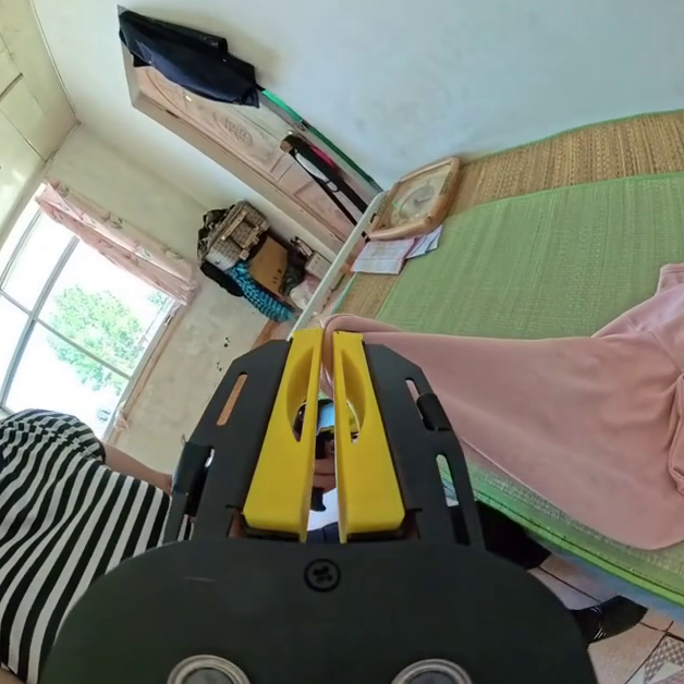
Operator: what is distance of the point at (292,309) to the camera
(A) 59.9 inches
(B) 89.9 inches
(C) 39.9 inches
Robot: B
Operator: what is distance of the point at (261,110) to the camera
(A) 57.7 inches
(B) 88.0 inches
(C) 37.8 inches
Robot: C
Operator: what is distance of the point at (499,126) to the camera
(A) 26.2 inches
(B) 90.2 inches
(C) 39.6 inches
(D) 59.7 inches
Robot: A
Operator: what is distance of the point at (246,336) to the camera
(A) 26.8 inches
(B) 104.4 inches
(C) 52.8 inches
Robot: B
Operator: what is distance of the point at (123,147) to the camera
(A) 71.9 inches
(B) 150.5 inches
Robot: A
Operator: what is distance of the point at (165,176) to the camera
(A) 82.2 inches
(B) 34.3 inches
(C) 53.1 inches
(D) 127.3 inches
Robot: A
